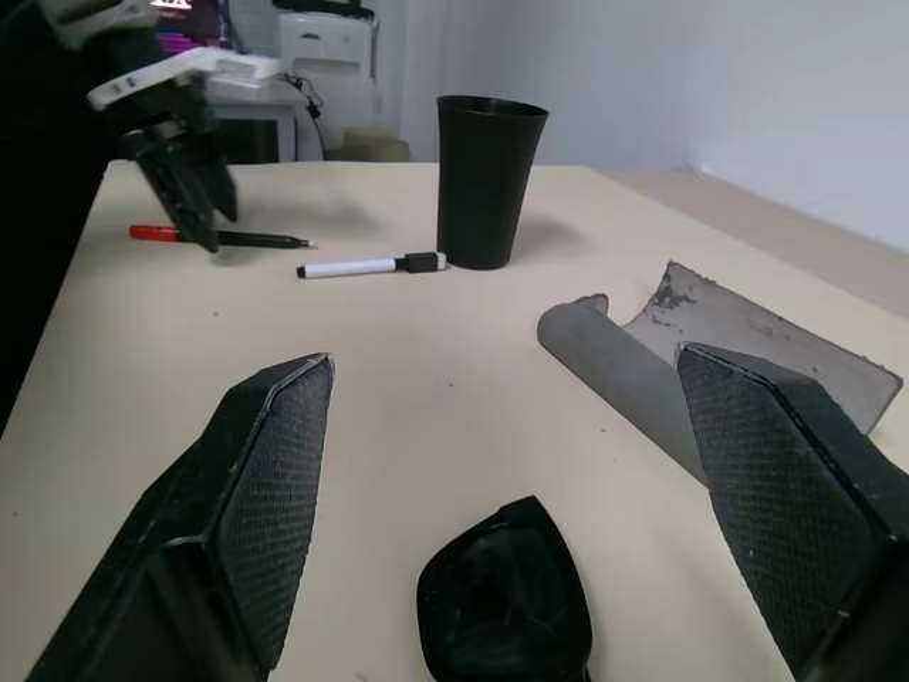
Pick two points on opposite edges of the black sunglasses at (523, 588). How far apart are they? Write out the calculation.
Real span: about 5.4 cm
Opposite edges: (418, 588), (583, 588)
Span in pixels = 583 - 418 = 165 px
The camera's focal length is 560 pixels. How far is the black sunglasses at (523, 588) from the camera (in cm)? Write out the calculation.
Distance from the camera = focal length * real span / span in pixels = 560 * 5.4 / 165 = 18.3 cm
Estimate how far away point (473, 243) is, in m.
0.430
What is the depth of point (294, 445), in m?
0.081
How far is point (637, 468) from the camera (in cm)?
26.6
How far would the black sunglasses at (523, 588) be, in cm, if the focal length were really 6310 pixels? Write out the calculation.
Distance from the camera = focal length * real span / span in pixels = 6310 * 5.4 / 165 = 206.5 cm
